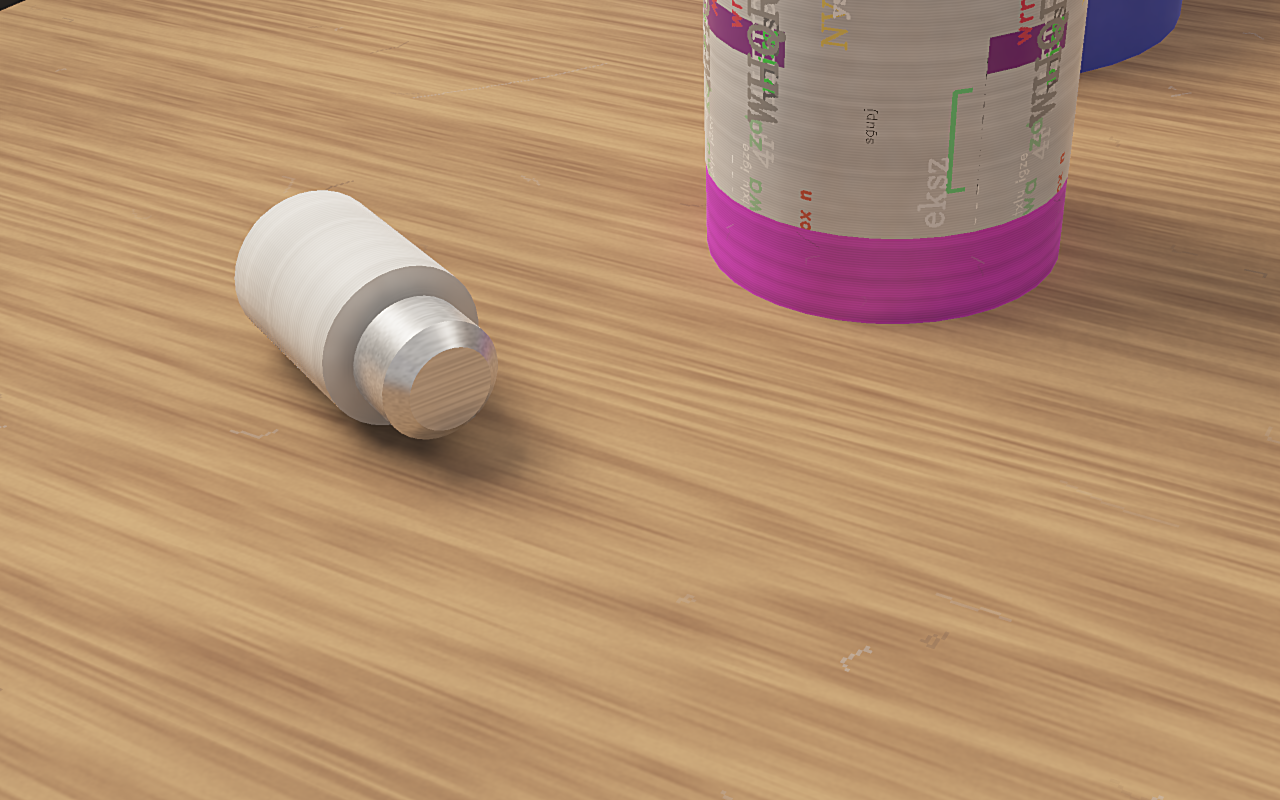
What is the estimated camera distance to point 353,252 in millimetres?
239

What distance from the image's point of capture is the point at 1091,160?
312 mm

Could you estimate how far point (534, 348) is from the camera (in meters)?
0.264

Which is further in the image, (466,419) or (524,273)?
(524,273)

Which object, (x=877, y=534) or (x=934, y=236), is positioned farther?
(x=934, y=236)

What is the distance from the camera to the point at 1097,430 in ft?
0.786

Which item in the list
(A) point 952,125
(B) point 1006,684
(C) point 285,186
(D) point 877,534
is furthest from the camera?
(C) point 285,186

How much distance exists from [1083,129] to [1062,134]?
0.212 feet

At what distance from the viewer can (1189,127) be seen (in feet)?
1.059

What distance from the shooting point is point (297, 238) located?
0.246 metres

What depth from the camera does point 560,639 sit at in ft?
0.677

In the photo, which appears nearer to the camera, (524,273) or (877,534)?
(877,534)

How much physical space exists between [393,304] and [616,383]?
0.125 feet

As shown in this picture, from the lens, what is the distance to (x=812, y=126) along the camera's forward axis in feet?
0.825

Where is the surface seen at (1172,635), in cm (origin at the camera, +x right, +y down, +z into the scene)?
(6.4, 2.8, 20.3)

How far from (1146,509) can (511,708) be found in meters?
0.089

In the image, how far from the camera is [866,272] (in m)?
0.262

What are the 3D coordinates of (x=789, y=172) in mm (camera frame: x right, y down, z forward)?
(23, -34, 258)

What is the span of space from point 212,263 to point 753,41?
0.335ft

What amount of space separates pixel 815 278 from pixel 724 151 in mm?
25

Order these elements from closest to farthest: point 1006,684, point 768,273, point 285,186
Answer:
point 1006,684 → point 768,273 → point 285,186

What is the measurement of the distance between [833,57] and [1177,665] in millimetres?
99

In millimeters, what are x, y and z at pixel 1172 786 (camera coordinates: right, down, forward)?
(57, 42, 183)
